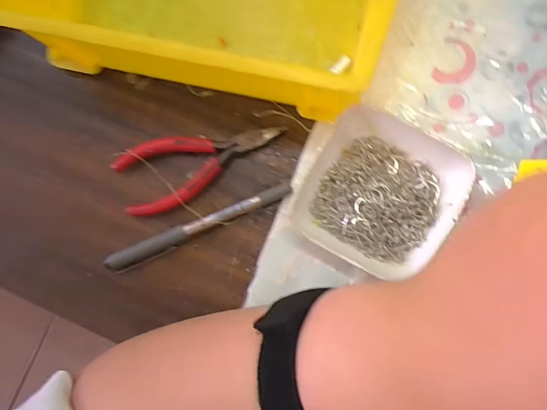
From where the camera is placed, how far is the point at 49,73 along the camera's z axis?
32.6 cm

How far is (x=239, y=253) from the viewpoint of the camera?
0.960 ft

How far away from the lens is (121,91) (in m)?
0.315

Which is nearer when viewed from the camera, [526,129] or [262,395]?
[262,395]

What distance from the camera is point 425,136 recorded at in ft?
0.860

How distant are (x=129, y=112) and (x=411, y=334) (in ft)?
0.859

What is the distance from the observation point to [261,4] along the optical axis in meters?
0.308

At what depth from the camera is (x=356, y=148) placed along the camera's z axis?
0.278 metres

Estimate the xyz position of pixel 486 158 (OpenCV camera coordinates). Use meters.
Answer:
(0.147, -0.032, 0.275)

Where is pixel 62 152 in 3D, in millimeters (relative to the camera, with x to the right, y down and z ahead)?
(-157, -40, 320)

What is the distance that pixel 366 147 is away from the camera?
278 mm

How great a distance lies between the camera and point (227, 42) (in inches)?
12.00

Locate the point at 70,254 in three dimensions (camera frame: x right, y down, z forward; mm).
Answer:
(-152, 37, 320)

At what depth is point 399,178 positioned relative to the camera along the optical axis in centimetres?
27.0

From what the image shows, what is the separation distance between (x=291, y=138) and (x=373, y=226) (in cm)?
8.6

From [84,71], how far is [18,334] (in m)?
1.360

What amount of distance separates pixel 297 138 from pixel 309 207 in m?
0.054

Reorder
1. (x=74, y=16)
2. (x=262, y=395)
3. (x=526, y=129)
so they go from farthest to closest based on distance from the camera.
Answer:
(x=74, y=16)
(x=526, y=129)
(x=262, y=395)

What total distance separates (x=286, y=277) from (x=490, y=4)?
9.56 inches

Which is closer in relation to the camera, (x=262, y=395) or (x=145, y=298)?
(x=262, y=395)

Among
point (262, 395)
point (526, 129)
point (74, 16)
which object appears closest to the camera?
point (262, 395)

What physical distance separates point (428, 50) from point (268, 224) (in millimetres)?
169

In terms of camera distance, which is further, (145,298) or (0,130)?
(0,130)
